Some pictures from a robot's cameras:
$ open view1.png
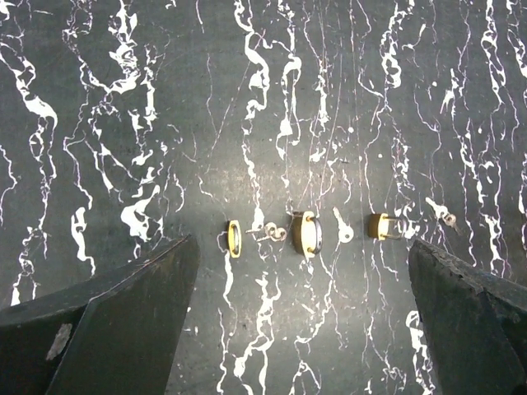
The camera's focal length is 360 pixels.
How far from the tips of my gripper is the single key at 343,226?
The gap is 0.279 m.

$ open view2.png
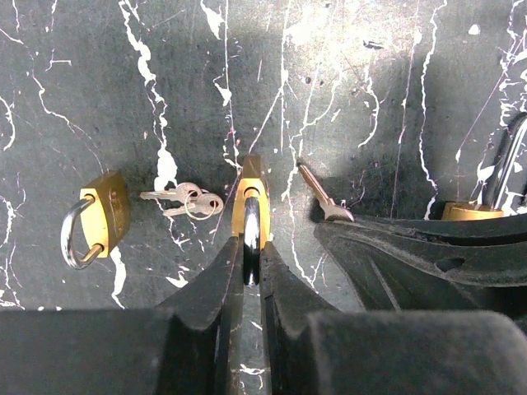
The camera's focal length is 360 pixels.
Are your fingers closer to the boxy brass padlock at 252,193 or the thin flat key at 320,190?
The nearer one: the boxy brass padlock.

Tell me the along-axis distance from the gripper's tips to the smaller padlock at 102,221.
Approximately 0.019 m.

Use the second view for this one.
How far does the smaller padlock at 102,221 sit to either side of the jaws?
Roughly 0.072 m left for the smaller padlock at 102,221.

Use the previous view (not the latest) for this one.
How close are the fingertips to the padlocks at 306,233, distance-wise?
I estimate 0.222 m.

